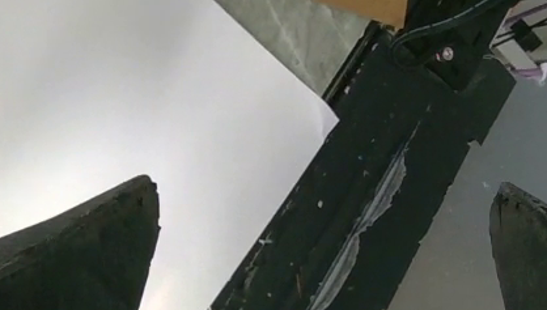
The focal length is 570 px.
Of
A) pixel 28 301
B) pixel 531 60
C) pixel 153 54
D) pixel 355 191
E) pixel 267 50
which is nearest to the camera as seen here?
pixel 28 301

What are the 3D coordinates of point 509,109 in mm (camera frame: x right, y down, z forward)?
(193, -37, 439)

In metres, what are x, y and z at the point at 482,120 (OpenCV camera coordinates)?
(0.164, -0.027, 0.426)

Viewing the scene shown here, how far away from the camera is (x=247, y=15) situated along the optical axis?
35.0 centimetres

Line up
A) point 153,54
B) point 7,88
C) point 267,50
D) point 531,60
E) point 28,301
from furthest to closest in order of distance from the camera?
point 531,60, point 267,50, point 153,54, point 7,88, point 28,301

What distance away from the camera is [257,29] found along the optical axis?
0.35 meters

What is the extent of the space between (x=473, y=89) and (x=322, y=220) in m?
0.16

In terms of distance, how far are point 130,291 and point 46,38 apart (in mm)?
211

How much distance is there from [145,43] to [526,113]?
308 mm

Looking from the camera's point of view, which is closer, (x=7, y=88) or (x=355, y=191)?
(x=7, y=88)

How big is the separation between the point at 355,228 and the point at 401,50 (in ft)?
0.43

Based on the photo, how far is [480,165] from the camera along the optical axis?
427 mm

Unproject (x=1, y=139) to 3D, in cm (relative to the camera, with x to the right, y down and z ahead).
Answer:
(-13.4, -0.8, 30.1)

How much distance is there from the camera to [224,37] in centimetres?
34.4

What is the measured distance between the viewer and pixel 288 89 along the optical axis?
363 mm

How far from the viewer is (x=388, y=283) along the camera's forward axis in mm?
394

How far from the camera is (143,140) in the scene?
32.8 cm

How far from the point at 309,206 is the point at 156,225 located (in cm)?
22.3

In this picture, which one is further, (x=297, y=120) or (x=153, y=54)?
(x=297, y=120)

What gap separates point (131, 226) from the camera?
0.444 ft

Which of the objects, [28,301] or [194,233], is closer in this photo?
[28,301]

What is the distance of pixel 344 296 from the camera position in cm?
38.1

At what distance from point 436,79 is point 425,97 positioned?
17mm
